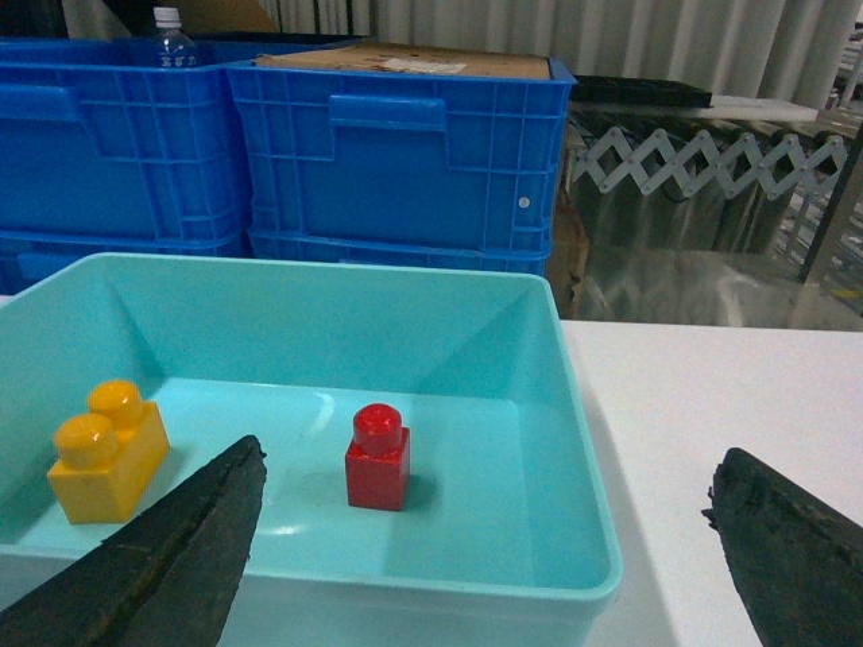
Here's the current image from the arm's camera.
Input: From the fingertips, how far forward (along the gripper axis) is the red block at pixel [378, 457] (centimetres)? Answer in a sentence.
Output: Moving straight along its axis, the tool tip reaches the level of the red block at pixel [378, 457] after 13.9 cm.
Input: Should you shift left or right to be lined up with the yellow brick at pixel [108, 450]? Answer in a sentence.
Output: To bring the tool in line with the yellow brick at pixel [108, 450], nudge it left.
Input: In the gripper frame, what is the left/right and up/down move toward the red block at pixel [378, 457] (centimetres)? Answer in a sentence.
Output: The gripper should go 4.5 cm to the left and 12.9 cm down.
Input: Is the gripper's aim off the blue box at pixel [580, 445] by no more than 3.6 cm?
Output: No.
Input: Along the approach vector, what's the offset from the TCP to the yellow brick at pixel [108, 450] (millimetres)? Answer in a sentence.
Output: Ignoring sideways offset, the yellow brick at pixel [108, 450] is ahead of the fingertips along the gripper's axis by 129 mm.
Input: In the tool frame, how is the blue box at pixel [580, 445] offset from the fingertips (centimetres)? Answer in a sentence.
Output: Move the gripper 4.6 cm to the right, 7.7 cm down and 9.1 cm forward.
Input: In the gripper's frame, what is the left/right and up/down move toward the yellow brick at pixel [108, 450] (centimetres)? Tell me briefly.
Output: Move 18.2 cm to the left and 11.8 cm down.
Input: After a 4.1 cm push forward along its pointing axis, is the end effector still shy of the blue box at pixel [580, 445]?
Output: Yes.
